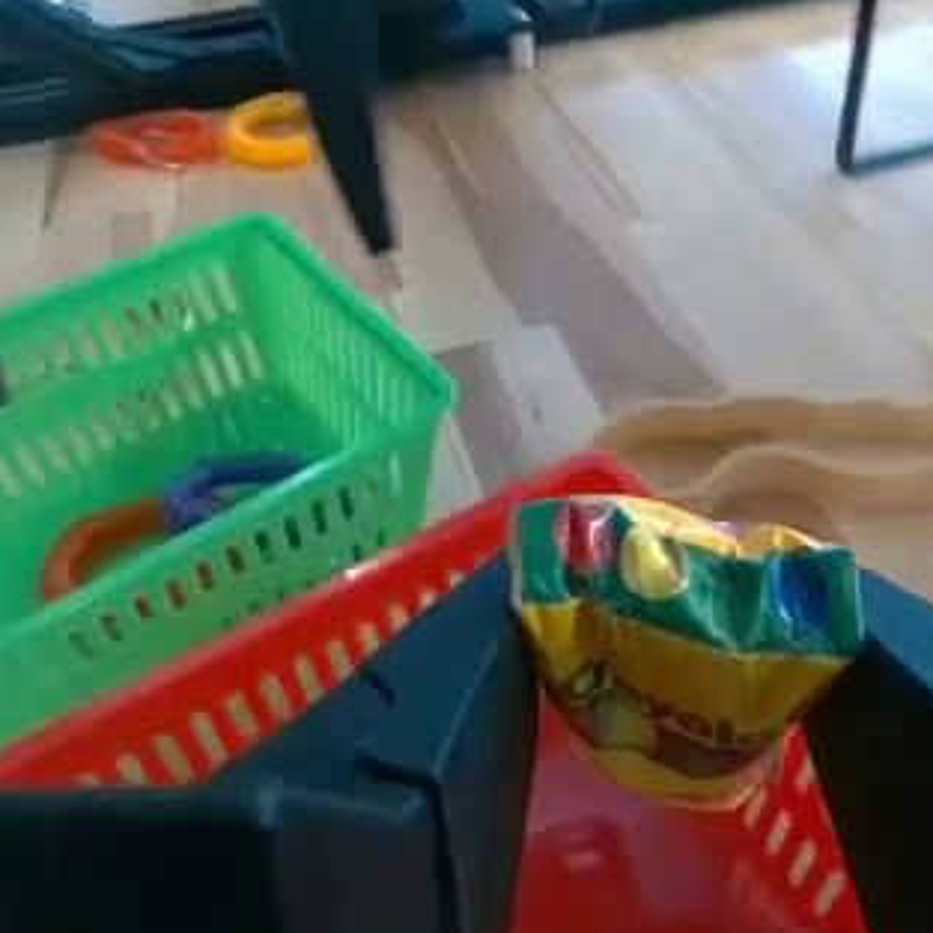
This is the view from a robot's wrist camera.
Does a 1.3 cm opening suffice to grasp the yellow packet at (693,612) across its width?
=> no
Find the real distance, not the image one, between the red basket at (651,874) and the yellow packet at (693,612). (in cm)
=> 13.8
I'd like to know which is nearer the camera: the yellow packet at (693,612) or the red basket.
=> yellow packet
